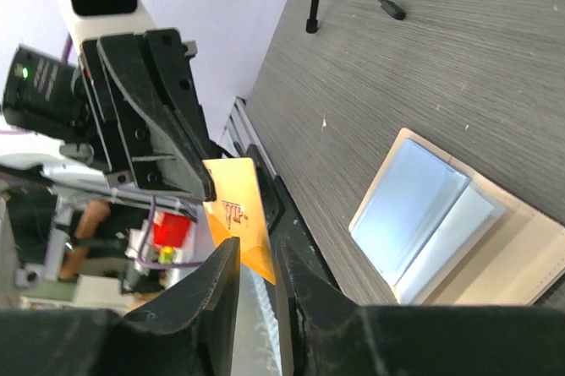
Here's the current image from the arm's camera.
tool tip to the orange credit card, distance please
Estimated at 1.2 inches.
